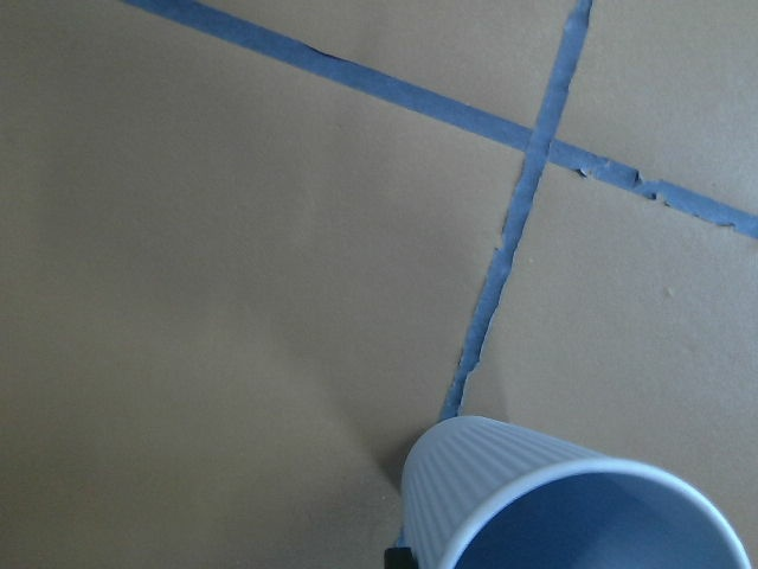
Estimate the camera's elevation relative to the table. The camera is at 227mm.
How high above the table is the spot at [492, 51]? It's 0mm up.
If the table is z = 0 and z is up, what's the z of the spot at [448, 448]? It's 25mm up.
